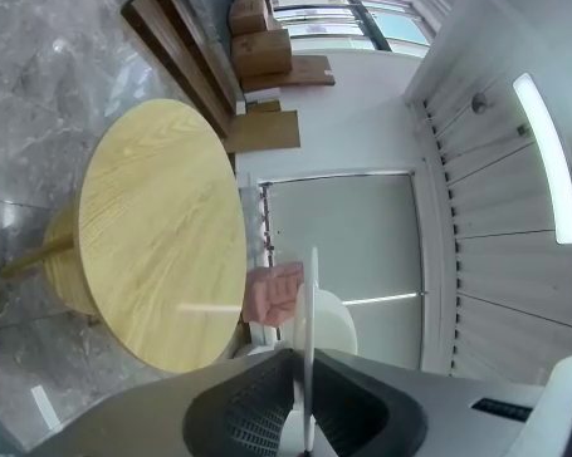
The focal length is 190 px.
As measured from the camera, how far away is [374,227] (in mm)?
2293

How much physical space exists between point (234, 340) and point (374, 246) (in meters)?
2.008

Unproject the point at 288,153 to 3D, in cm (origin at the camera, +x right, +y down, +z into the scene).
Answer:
(2.4, -95.0, 237.1)

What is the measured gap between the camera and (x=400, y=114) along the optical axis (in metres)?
2.305

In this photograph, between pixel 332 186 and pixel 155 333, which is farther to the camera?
pixel 332 186

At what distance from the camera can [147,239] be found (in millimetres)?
240

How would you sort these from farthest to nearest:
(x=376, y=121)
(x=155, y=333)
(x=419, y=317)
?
(x=376, y=121) > (x=419, y=317) > (x=155, y=333)

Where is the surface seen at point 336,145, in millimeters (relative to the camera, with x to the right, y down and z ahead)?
(625, -1086, 2332)

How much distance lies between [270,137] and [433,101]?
2.307m

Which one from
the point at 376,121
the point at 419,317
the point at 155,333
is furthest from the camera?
the point at 376,121

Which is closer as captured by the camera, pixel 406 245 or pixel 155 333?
pixel 155 333

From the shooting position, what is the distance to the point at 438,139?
2081mm

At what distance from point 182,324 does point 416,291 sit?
2.730 metres

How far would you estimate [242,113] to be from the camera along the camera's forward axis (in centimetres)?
240.8

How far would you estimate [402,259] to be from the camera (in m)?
2.193

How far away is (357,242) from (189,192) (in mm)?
2223

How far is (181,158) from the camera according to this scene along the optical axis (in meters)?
0.338

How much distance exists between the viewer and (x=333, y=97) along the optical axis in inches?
95.67

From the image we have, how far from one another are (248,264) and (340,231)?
3.921 ft

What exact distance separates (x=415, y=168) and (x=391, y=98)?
3.757 ft

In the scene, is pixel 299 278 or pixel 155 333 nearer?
pixel 155 333

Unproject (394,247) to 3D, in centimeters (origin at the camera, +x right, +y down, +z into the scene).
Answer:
(139.8, 22.4, 222.7)

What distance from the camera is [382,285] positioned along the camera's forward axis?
2.167 m
